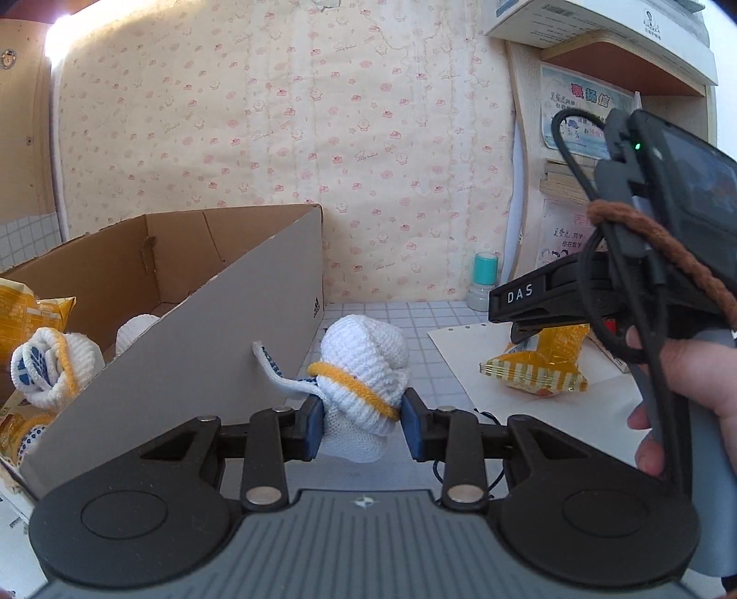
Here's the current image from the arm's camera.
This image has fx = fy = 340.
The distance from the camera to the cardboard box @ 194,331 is 120 millimeters.
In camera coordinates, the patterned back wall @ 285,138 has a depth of 308 millimeters.
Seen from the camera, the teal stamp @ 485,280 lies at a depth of 360 millimeters.
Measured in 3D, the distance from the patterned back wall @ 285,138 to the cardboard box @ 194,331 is 262 millimeters.
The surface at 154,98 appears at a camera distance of 274 millimeters.
